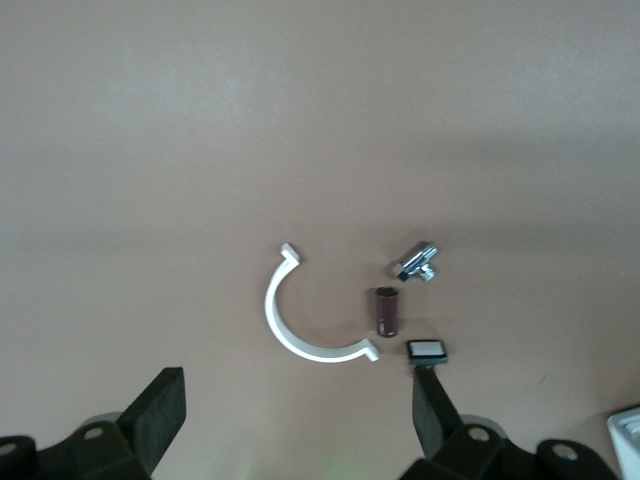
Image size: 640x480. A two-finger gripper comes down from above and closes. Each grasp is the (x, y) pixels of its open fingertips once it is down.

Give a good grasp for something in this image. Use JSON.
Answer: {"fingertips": [[261, 330], [292, 305]]}

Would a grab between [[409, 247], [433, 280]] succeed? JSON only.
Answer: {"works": true}

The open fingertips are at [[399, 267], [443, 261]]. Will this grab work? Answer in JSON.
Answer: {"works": false, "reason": "finger_hits_object"}

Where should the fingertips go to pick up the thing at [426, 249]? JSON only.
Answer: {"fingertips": [[406, 247], [432, 282]]}

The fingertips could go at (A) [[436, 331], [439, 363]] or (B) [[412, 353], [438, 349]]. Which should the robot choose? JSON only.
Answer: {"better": "A", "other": "too_narrow"}

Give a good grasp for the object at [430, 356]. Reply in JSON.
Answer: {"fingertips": [[402, 367], [451, 329]]}

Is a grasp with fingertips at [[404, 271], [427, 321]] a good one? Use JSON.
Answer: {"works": false, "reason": "misses"}

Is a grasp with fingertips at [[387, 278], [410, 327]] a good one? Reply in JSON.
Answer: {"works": false, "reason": "slips"}

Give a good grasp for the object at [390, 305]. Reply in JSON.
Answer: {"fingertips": [[368, 310], [403, 309]]}

